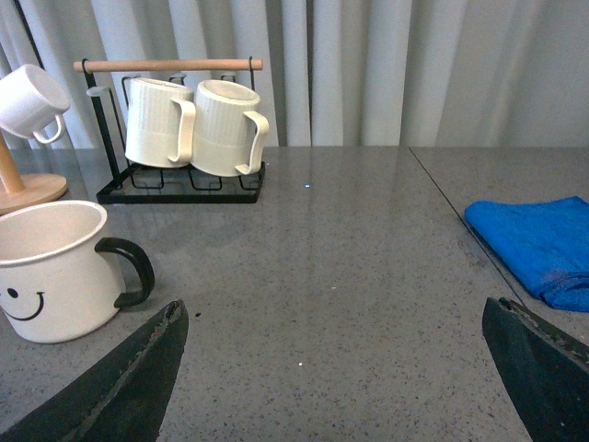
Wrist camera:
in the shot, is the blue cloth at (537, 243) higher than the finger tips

yes

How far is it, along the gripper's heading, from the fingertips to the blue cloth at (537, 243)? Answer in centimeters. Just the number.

23.8

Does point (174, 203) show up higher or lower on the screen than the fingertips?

higher

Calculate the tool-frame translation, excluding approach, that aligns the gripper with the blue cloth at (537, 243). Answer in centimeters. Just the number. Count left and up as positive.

[-24.0, -13.3]

